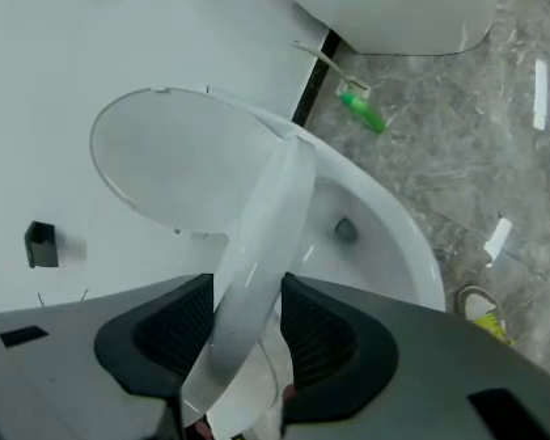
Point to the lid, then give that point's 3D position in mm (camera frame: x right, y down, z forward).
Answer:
(170, 156), at (-225, -132, 376)

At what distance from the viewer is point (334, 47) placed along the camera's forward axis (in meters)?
0.75

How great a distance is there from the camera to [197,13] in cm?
40.9

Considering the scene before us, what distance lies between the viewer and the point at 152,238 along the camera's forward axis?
812 millimetres

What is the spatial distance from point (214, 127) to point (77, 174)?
1.939ft

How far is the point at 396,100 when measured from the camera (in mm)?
593

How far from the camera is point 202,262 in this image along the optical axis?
3.451 ft

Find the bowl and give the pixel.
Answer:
(386, 236)

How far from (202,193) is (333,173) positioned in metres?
0.30

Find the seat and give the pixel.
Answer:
(262, 236)

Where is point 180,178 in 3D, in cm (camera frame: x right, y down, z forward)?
(-21.6, -8.9, 41.3)

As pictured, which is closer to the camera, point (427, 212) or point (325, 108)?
point (427, 212)

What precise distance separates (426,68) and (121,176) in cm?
100.9

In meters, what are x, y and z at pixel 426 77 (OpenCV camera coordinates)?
(0.552, -0.461, 0.500)

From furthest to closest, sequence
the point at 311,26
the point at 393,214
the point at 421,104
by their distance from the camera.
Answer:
the point at 311,26 → the point at 421,104 → the point at 393,214

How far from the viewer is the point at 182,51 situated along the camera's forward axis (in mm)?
468

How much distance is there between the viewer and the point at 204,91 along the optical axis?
338mm

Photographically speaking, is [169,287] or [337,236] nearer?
[169,287]

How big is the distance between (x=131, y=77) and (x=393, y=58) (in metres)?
0.98

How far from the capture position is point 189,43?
463 mm
